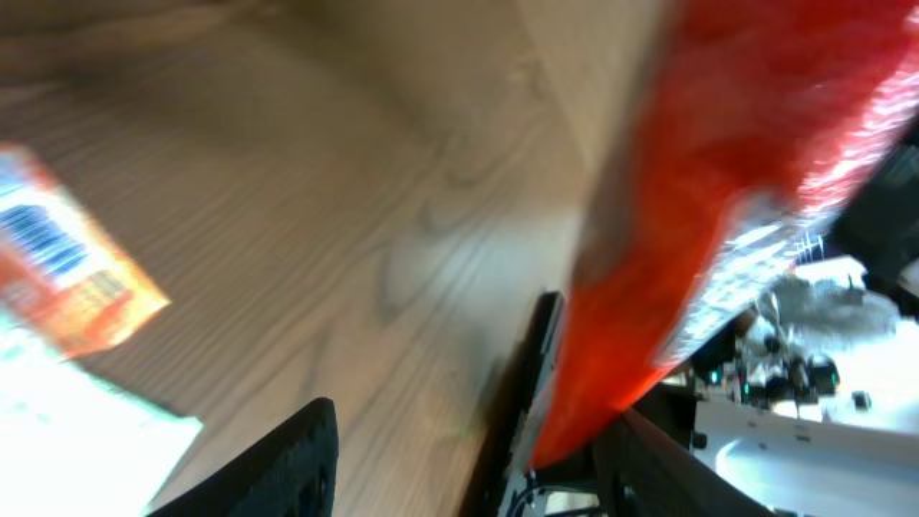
1. up or down, end-effector frame, gripper line to the red snack packet located at 801,135, how far
a) up: 59 millimetres
b) down: 59 millimetres
a) up: 59 millimetres
2. Say whether the arm needs to shift left or right to align with the red snack packet located at 801,135.
a) left
b) right
b) right
